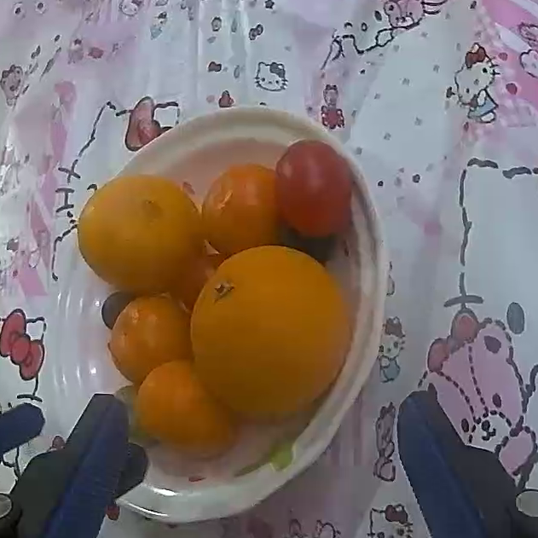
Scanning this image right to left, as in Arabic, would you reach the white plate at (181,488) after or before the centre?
after
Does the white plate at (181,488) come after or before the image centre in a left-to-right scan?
before
